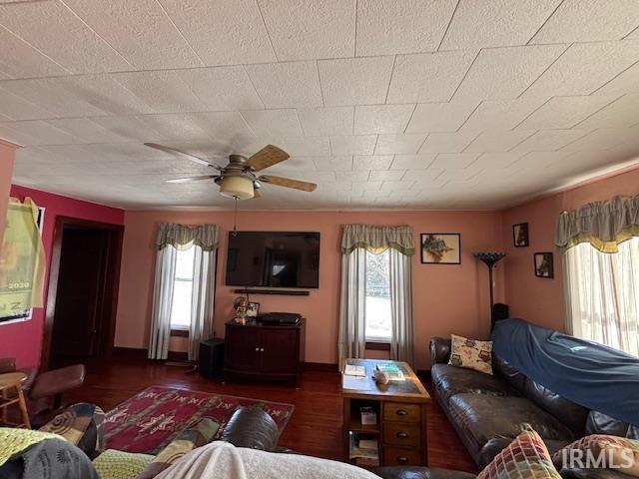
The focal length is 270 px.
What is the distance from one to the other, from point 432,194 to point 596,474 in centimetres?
262

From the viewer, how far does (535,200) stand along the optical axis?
322 cm

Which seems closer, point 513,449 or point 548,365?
point 513,449

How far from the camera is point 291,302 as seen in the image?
163 inches

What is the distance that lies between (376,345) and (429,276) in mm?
1272

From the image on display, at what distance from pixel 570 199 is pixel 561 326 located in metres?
1.31

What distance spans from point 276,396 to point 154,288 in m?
2.64

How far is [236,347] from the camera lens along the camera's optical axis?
364 cm

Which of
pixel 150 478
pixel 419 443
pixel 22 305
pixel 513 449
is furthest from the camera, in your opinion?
pixel 22 305

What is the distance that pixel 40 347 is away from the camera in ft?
10.9

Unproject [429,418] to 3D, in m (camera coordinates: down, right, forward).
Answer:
(1.83, 1.13, 2.76)

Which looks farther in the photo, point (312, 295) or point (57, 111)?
point (312, 295)

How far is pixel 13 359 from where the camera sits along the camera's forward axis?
2482 mm

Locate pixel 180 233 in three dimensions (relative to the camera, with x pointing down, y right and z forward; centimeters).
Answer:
(-10, -225, 437)

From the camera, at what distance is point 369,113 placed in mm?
1520

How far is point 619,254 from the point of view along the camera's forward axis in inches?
88.6

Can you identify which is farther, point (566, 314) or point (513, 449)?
point (566, 314)

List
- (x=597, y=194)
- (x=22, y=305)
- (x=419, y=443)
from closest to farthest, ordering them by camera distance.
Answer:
(x=419, y=443) → (x=597, y=194) → (x=22, y=305)

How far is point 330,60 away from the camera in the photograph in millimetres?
1129

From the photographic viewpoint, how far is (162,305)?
14.0 ft

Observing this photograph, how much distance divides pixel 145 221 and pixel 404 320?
448 cm

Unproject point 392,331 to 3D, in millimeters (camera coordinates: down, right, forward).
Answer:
(1319, 1048, 3859)

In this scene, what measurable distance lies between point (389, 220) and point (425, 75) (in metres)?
3.02
